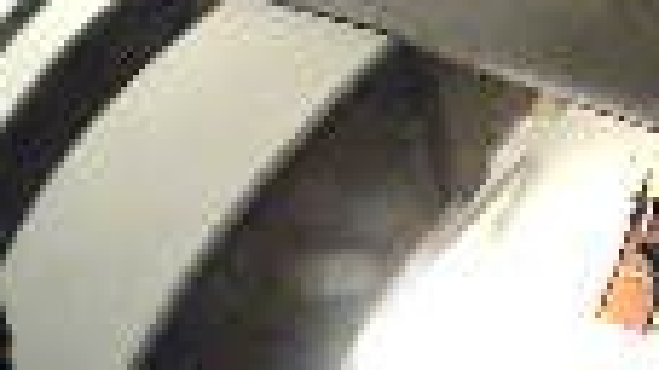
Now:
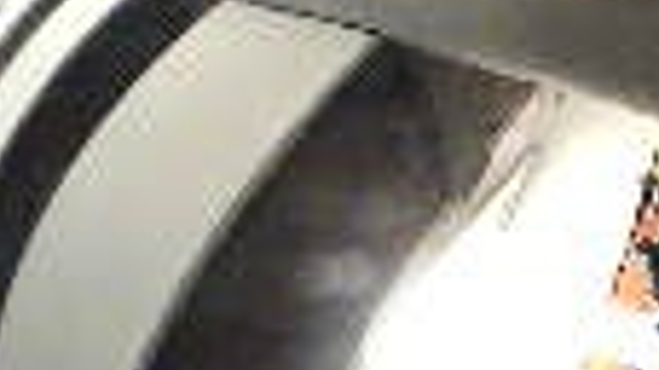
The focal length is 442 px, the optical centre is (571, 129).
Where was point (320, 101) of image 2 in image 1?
[329, 99]
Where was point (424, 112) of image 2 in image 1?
[431, 116]
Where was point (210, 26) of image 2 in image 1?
[219, 19]
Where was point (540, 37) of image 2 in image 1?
[552, 47]
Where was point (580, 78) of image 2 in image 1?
[588, 87]
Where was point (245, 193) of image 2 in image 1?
[255, 185]
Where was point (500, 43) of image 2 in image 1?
[512, 50]
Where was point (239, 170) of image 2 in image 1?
[249, 162]
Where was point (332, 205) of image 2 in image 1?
[335, 203]
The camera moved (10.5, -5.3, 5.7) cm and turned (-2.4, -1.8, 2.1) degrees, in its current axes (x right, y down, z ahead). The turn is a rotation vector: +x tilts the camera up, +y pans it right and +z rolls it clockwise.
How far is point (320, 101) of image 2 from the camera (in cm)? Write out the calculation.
Same point in image 1: (329, 99)
Lens distortion: too large to triangulate
Estimated depth ≈ 186.4 cm
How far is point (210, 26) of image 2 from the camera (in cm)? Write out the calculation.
Same point in image 1: (219, 19)
Lens distortion: too large to triangulate
Estimated depth ≈ 212.9 cm
